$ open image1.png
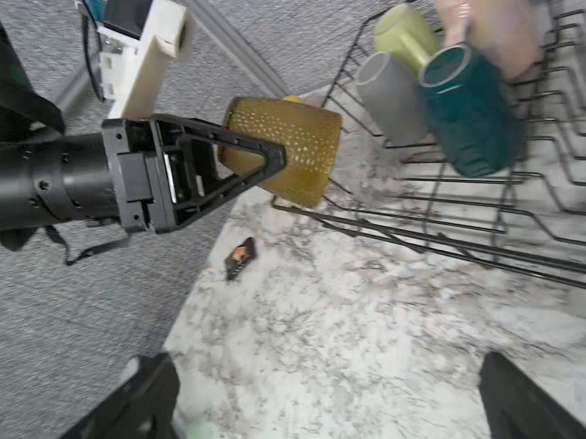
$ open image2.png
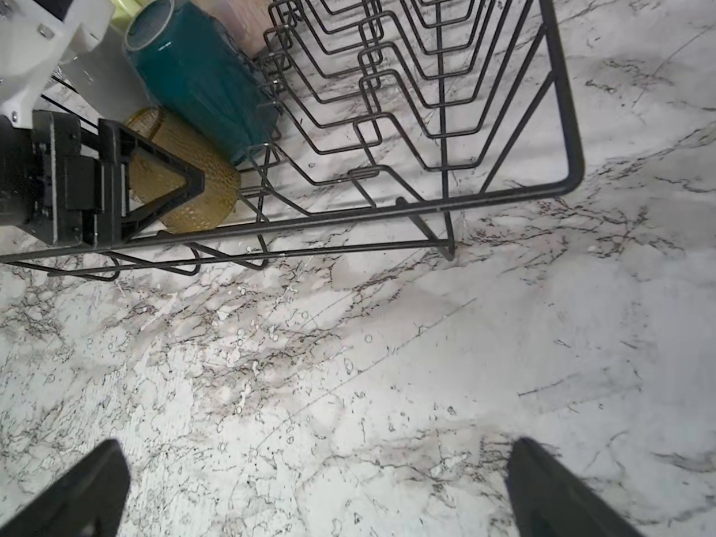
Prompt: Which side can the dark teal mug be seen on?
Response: left

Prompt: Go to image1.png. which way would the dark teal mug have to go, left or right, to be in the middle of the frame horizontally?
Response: left

